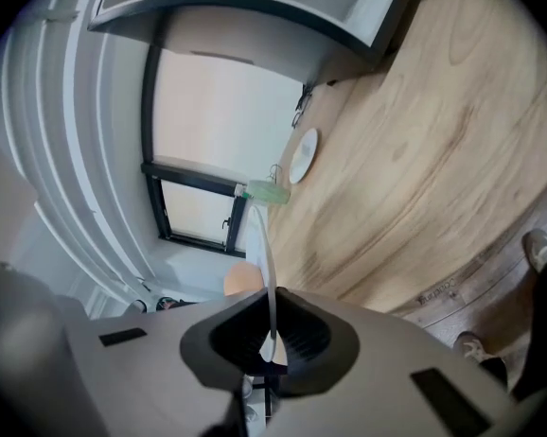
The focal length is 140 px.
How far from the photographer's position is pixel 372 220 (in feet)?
0.44

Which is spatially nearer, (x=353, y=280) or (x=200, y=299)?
(x=353, y=280)

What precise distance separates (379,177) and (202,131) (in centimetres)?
109.4

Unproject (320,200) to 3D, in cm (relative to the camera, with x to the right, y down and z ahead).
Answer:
(8.3, -3.3, 24.6)

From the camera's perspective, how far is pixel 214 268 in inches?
59.98

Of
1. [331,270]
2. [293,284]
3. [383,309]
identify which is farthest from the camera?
[293,284]

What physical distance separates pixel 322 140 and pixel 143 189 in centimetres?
146.2

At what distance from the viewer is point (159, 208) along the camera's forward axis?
3.954 ft

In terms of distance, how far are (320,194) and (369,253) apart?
14.7 centimetres

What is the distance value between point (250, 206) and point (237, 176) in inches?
11.39

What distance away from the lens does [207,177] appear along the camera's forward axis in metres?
1.04

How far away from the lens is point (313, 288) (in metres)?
0.20

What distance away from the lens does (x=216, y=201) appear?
1230mm

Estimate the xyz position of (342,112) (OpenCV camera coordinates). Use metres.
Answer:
(0.133, -0.207, 0.223)

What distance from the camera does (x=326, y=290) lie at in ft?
0.57

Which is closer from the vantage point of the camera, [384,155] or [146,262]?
[384,155]

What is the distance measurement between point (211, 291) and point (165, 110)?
7.016 feet

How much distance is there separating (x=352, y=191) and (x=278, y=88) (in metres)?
0.90

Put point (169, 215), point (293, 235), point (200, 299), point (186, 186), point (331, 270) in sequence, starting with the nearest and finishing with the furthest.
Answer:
point (331, 270) < point (293, 235) < point (186, 186) < point (169, 215) < point (200, 299)

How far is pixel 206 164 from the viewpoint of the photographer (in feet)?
3.35

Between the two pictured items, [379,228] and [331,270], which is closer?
[379,228]

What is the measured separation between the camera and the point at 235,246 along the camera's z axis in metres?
1.64

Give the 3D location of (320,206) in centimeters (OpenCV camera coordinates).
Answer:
(8.1, -2.1, 24.1)
